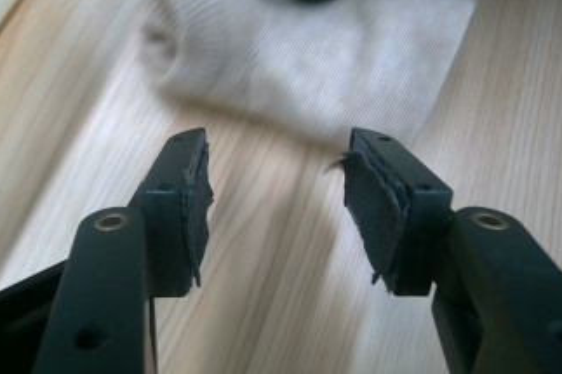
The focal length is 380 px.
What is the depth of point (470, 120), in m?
0.13
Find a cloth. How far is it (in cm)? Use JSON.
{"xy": [327, 66], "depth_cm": 12.0}
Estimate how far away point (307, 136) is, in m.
0.13
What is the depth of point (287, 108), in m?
0.12
